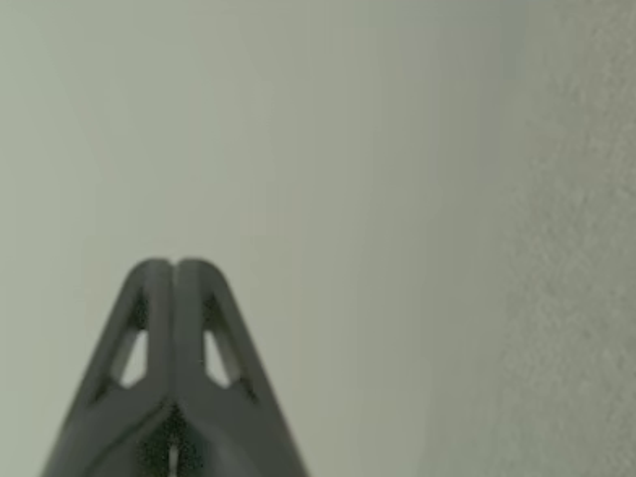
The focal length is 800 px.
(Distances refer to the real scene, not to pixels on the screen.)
Straight-line distance, pixel (594, 177) to pixel (385, 468)? Use a full sentence.
Answer: Taking depth into account, pixel (594, 177) and pixel (385, 468) are 77.4 centimetres apart.
How far back from the lens is pixel (86, 38)? Use a full sentence.
Answer: Pixel (86, 38) lies at roughly 67.4 centimetres from the camera.
Which is closer to where the photo was taken from, pixel (385, 468) or pixel (544, 176)? Use a full sentence.
Answer: Between pixel (385, 468) and pixel (544, 176), the one that comes first in depth is pixel (544, 176).
Nearer to camera: pixel (594, 177), or pixel (365, 335)? Use a full sentence.
Answer: Of pixel (594, 177) and pixel (365, 335), the camera is closer to pixel (594, 177).
Work out how far pixel (365, 335) is from pixel (86, 38). Use a full sentence.
Answer: The actual distance between pixel (365, 335) and pixel (86, 38) is close to 43.8 centimetres.
